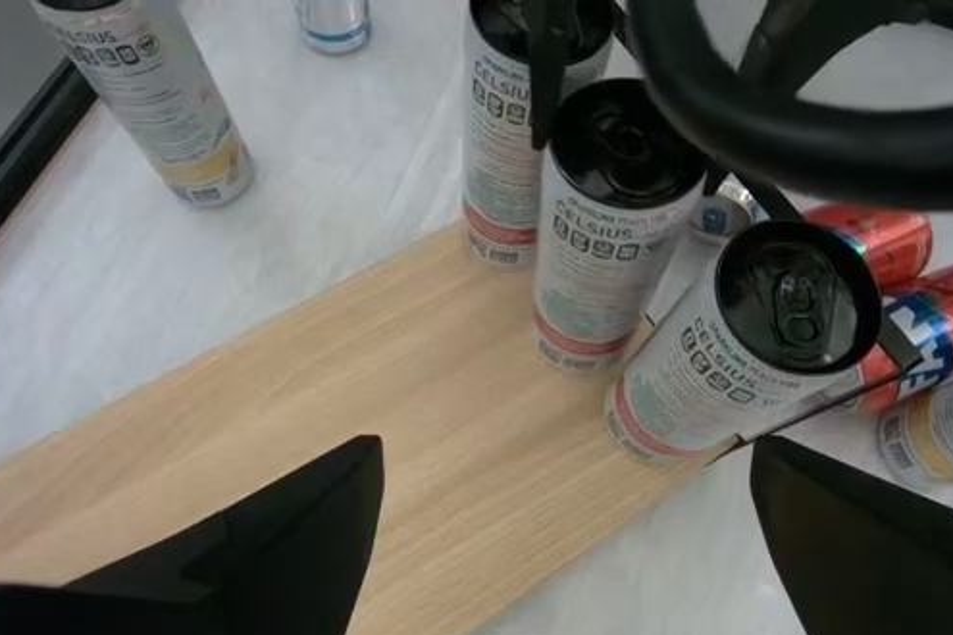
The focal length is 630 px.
Operator: Which way, left or right, should a helper shove the slim can seen at (126, 39), as seen by the camera, so the gap between it and the gripper grows?
Robot: left
Operator: If the two objects switched spots, which would shift left in the camera's view, the black-topped can seen at (772, 326) or the slim can seen at (126, 39)?
Robot: the black-topped can
Operator: If the robot grabbed at the view's centre and missed the black-topped can seen at (772, 326), which way should the next attempt move, left or right?
Robot: right
Operator: Suppose a lens blur is added that grows stronger with distance from the camera. Which of the black-topped can seen at (772, 326) or the slim can seen at (126, 39) would be more blurred?
Robot: the slim can
